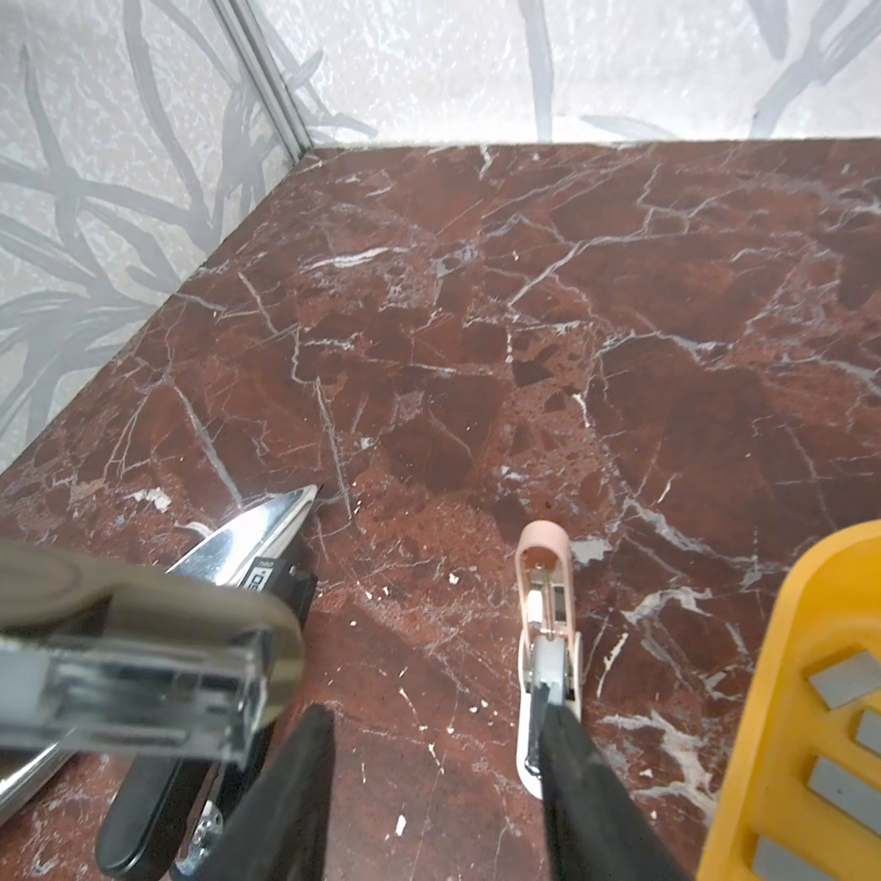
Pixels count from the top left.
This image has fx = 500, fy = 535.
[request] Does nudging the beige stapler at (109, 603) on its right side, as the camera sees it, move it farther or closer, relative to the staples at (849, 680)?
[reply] Farther.
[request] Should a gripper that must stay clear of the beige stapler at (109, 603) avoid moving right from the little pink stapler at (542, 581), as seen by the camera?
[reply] No.
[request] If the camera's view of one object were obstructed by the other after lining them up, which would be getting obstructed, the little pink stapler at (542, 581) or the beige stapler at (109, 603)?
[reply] The little pink stapler.
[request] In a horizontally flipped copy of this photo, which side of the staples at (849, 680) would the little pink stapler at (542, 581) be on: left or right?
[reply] Right.
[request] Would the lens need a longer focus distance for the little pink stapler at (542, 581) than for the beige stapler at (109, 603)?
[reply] Yes.
